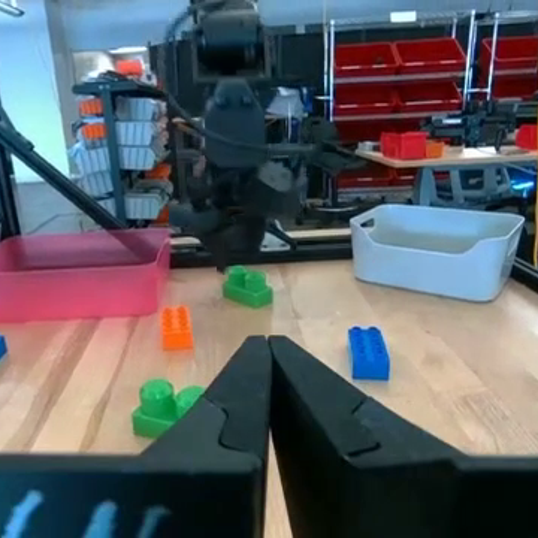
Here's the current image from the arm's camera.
<question>If this image were projected onto a thin screen and watched from behind the screen, would the small blue block at (368, 344) appear to the left or right of the orange block at (175, 316)?</question>
<answer>left</answer>
<question>If the small blue block at (368, 344) were nudged slightly to the left in the image, would the gap between it and the orange block at (175, 316) in the photo shrink?</question>
<answer>yes</answer>
